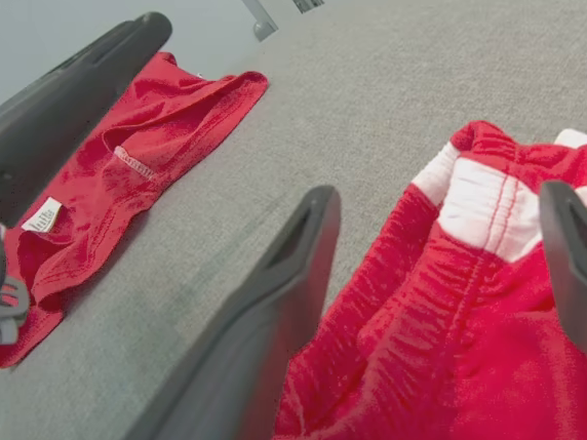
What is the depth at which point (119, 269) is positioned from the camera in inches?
14.55

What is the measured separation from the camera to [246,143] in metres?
0.376

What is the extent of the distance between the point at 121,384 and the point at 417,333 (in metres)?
0.202

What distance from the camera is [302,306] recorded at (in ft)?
0.292

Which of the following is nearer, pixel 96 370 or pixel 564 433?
pixel 564 433

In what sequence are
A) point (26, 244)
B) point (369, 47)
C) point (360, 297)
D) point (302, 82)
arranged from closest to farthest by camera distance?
point (360, 297) < point (369, 47) < point (302, 82) < point (26, 244)

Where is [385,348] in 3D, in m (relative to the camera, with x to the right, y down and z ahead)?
(0.023, 0.032, 0.127)

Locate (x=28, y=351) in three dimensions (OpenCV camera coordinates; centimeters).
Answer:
(-16.7, 8.3, 38.9)

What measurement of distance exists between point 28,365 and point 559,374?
356 millimetres

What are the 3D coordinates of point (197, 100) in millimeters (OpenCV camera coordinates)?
(-72, -93, 412)

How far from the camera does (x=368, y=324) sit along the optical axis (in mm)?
144

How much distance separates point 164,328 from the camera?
289 mm

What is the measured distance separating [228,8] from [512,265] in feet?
3.344

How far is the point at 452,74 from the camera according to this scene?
270mm

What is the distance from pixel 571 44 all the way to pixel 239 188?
0.213 meters

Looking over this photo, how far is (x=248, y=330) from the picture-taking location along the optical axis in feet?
0.261

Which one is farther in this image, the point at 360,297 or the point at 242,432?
the point at 360,297

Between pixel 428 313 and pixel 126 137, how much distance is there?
355 mm

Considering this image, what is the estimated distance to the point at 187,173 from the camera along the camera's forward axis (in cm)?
40.6

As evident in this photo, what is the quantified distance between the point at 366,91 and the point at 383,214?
120mm

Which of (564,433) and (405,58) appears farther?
(405,58)

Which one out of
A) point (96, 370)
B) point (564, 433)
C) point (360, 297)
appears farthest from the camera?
point (96, 370)

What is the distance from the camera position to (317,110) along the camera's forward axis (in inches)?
13.44
